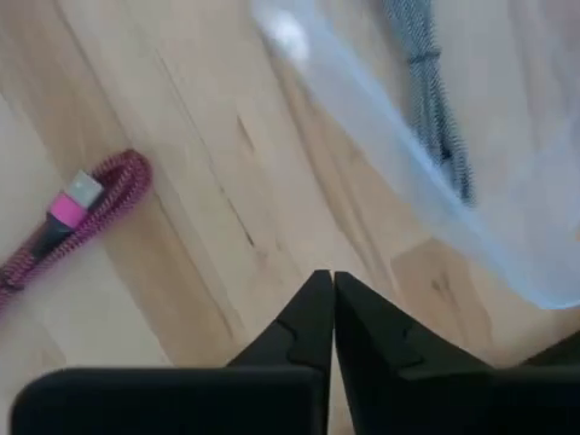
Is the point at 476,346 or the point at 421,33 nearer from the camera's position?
the point at 421,33

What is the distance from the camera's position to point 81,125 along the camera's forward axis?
0.581ft

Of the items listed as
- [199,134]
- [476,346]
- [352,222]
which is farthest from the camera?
[476,346]

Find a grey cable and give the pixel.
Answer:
(428,83)

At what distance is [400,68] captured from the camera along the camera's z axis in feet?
0.648

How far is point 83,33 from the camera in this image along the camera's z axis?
0.561ft

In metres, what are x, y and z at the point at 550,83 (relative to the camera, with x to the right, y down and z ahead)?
(0.142, -0.073, 0.213)

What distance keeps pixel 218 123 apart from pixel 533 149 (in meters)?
0.173

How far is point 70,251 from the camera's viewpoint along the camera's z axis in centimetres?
18.5

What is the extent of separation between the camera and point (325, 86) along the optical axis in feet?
0.632

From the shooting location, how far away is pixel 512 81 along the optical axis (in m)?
0.209

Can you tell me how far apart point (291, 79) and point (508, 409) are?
176mm

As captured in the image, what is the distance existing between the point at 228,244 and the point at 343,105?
0.295 ft

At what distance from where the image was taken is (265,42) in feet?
0.605

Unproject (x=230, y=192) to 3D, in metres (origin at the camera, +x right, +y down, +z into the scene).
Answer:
(-0.029, -0.012, 0.194)

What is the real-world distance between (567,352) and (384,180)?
0.163m

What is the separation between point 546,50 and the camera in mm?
209

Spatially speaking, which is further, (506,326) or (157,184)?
(506,326)
